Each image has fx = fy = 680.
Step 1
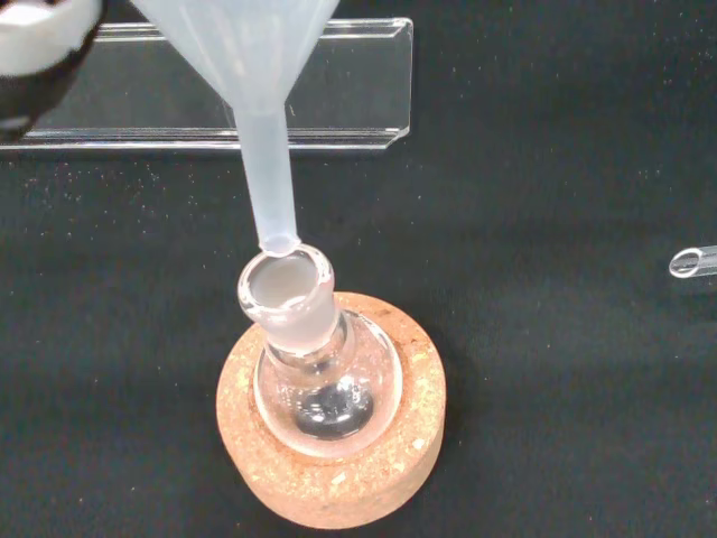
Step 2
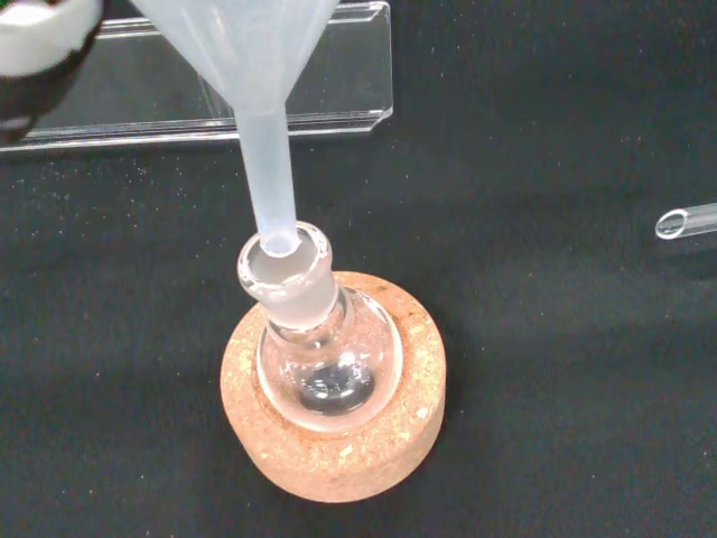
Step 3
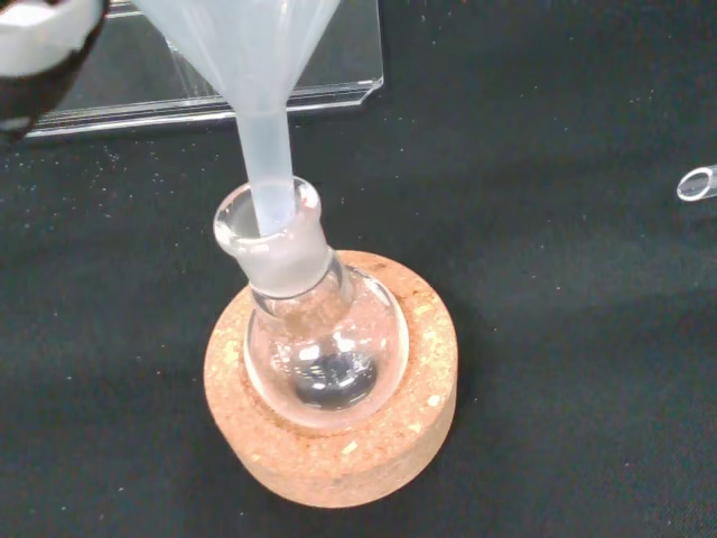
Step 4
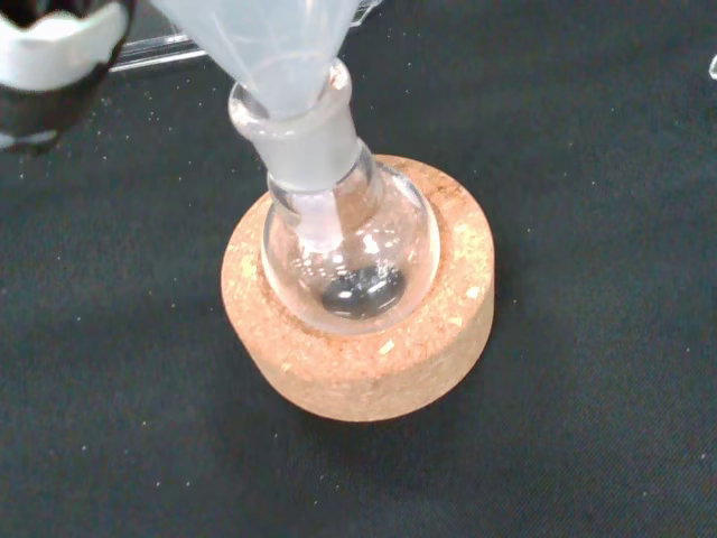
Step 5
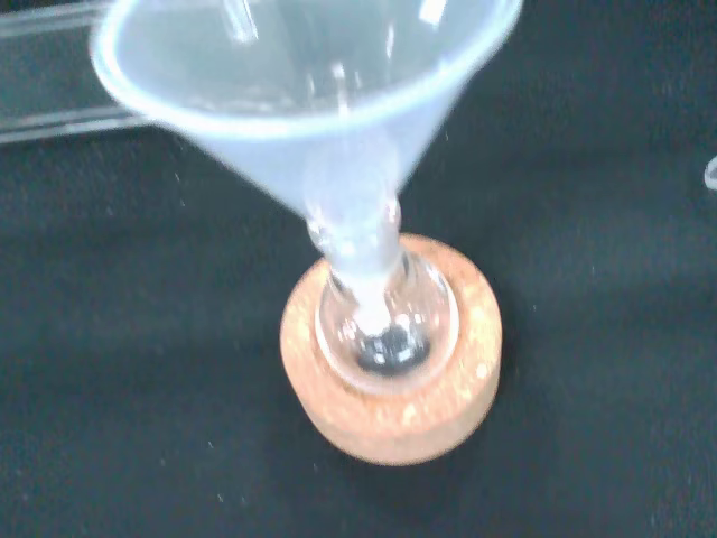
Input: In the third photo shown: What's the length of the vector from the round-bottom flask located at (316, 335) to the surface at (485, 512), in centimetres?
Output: About 7.7 centimeters
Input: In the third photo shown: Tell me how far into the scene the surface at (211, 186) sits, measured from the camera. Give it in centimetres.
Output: About 29.7 centimeters
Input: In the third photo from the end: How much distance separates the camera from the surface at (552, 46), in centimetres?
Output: About 33.0 centimeters
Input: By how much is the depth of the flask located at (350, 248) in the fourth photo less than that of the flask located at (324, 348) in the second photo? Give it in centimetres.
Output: 3.6 centimeters
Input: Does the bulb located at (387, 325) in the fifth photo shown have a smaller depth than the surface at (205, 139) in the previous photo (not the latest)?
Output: Yep
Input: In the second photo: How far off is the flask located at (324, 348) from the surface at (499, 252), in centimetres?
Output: About 11.5 centimeters
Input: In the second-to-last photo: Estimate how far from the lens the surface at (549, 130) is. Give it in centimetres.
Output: About 24.9 centimeters
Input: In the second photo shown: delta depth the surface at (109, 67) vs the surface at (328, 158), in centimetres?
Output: About 5.3 centimeters
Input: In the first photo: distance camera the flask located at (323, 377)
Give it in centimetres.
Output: About 20.7 centimeters
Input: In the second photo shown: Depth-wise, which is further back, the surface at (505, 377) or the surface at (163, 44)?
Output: The surface at (163, 44)
